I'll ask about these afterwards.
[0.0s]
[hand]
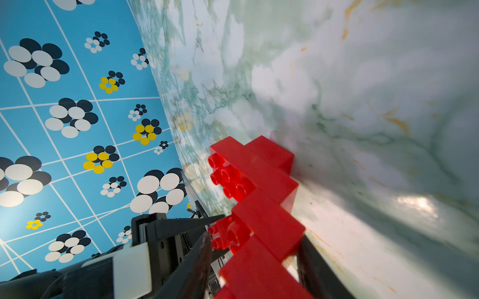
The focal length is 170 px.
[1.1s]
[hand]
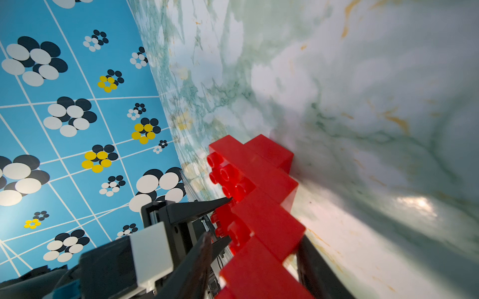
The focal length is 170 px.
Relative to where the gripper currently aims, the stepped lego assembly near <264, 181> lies 0.3 inches right and 1.0 inches up.
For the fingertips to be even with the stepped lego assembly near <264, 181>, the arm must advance 0.7 inches.
